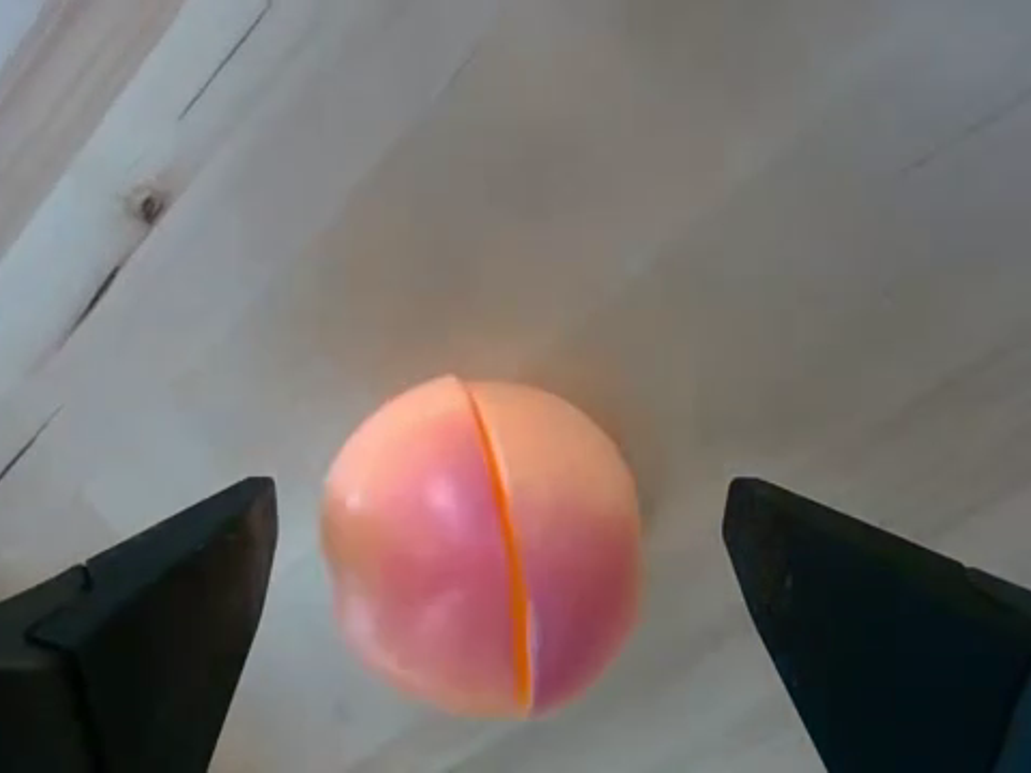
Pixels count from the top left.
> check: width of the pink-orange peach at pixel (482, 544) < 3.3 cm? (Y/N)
N
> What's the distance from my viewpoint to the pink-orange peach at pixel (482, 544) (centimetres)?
9.6 cm
